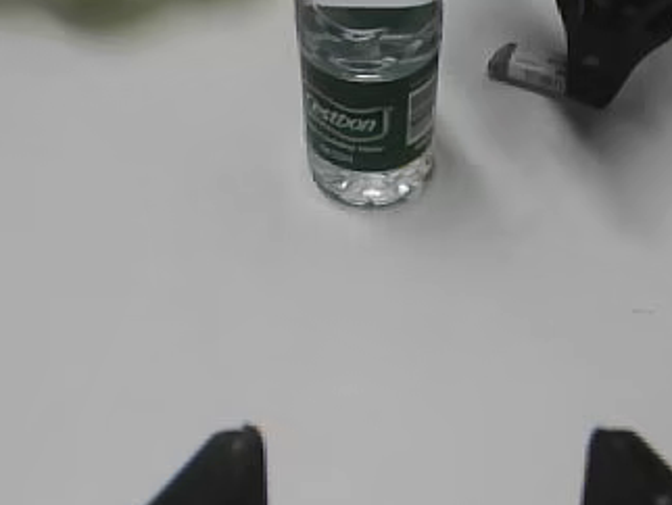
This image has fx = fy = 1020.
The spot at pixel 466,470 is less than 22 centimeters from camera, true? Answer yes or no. No
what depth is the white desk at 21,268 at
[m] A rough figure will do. 0.44
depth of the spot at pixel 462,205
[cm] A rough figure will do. 46
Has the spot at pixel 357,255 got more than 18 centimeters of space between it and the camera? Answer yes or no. Yes
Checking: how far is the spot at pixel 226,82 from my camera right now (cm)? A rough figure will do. 51
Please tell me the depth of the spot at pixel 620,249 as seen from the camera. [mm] 438
